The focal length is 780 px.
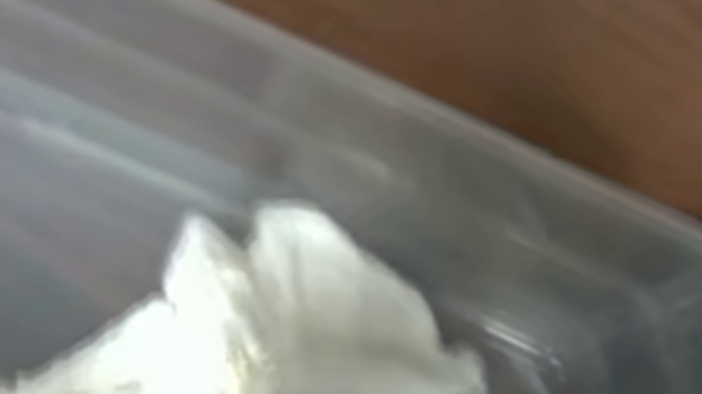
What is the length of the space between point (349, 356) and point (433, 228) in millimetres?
46

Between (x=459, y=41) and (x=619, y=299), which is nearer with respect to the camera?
(x=619, y=299)

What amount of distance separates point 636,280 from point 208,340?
0.387 ft

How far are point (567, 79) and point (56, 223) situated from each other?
0.657 feet

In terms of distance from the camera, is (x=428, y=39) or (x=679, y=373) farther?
(x=428, y=39)

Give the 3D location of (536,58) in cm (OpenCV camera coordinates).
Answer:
(7.5, -5.5, 31.8)

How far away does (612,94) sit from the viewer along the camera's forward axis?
0.32 meters

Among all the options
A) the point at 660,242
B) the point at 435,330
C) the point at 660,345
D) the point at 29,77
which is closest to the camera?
the point at 660,242

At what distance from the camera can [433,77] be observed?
309 mm

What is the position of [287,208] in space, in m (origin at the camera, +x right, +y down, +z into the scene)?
(-0.018, 0.004, 0.233)

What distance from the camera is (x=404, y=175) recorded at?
0.21 m

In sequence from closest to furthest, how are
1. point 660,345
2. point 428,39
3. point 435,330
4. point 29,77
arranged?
point 660,345, point 435,330, point 29,77, point 428,39

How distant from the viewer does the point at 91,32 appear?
0.716 ft

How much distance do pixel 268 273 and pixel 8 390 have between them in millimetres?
89

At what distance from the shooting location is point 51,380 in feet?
0.76

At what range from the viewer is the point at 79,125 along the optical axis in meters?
0.27

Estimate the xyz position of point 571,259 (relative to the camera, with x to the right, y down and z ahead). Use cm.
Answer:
(5.9, 1.7, 20.3)

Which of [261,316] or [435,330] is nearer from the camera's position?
[261,316]

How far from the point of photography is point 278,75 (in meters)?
0.19

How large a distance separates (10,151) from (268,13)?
108mm

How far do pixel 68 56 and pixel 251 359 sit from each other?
0.10 metres

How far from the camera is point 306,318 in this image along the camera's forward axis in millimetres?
228

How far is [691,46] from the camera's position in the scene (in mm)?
330
